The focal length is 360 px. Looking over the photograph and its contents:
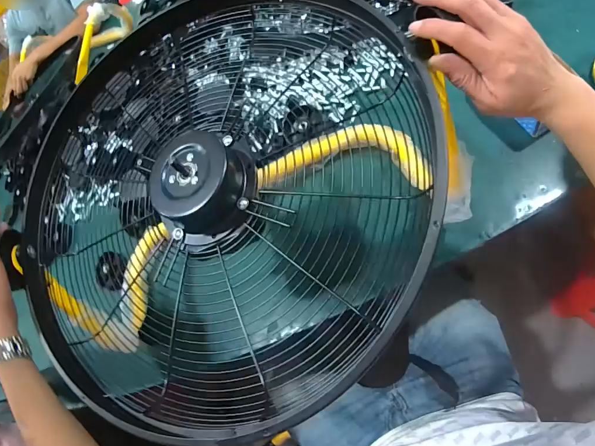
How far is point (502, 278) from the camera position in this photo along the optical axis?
1040 millimetres

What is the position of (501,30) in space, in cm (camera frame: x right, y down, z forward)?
(14.0, -13.9, 20.0)

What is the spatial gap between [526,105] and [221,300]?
30.0 cm

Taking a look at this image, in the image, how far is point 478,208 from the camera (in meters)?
0.45

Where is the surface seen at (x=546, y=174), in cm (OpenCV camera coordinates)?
(35.1, -6.6, 42.0)

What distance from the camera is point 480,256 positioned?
108.4 cm

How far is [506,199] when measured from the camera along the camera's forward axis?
0.43 metres

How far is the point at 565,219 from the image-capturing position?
0.93m

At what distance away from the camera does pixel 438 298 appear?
3.560 ft

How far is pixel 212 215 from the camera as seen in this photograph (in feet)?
1.07

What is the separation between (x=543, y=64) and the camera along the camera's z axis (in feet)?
0.69

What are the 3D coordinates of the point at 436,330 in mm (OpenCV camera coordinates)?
(231, 192, 567)

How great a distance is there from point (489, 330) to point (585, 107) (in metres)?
0.43

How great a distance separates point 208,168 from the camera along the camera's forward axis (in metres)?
0.31
